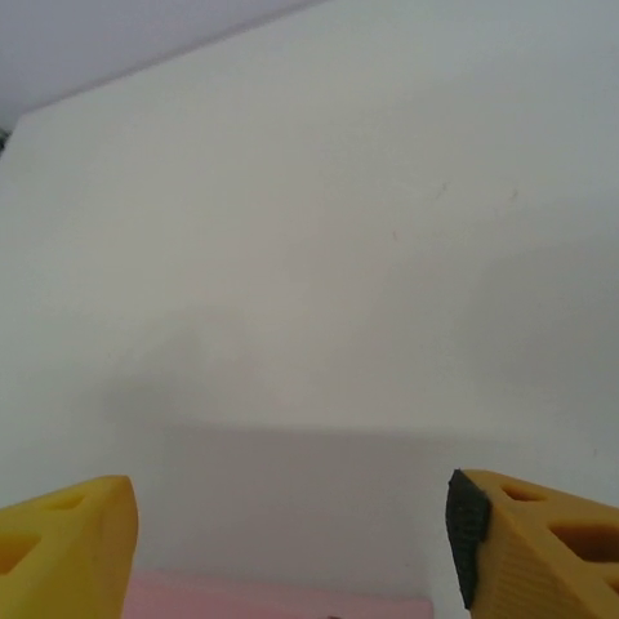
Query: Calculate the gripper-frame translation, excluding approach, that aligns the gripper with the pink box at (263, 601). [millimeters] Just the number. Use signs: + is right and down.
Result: (-15, 158)
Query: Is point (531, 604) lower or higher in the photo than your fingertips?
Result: lower
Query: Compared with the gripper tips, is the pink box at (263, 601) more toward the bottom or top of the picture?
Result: bottom
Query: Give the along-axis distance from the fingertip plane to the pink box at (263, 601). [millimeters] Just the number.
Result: 85
